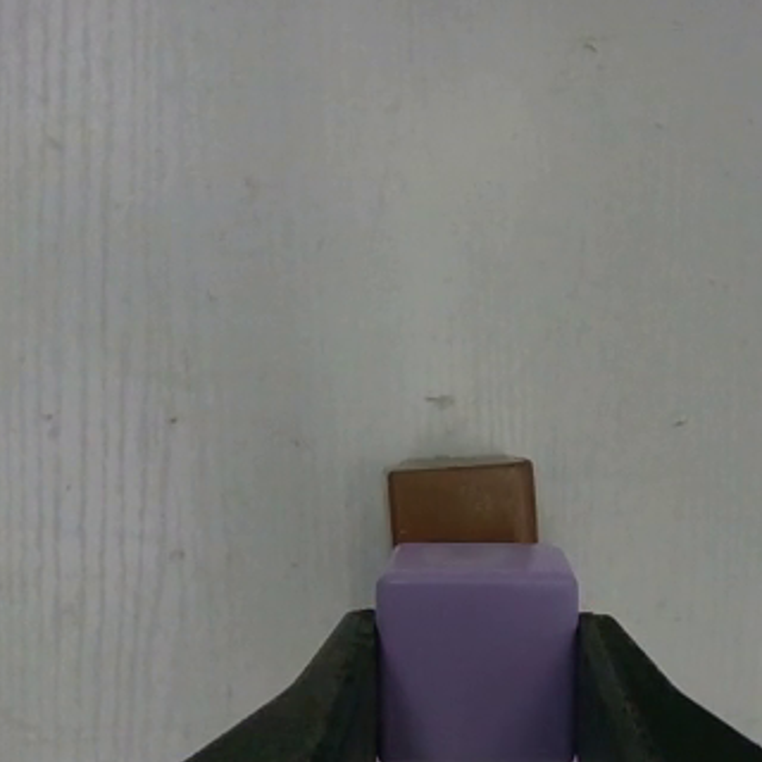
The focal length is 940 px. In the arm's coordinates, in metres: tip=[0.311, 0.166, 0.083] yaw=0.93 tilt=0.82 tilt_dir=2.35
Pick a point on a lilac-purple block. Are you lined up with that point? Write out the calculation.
Lilac-purple block: at (472, 617)
Going straight down, the gripper lands at: (486, 613)
Gap right in the picture: about -0.004 m
Gap up in the picture: about 0.002 m
Picture right, in the arm's axes = (cos(yaw), sin(yaw)) = (cos(0.93), sin(0.93)) = (0.598, 0.802)
Picture up, in the arm's axes = (-sin(yaw), cos(yaw)) = (-0.802, 0.598)
Move = gap right * picture right + gap up * picture up = -0.004 * (0.598, 0.802) + 0.002 * (-0.802, 0.598) = (-0.004, -0.002) m
Goal = tip + move = (0.311, 0.166) + (-0.004, -0.002) = (0.307, 0.164) m
Distance to move = sqrt((-0.004)^2 + (-0.002)^2) = 0.004 m
Lined up (within 0.02 m)? 0.004 < 0.02, so yes
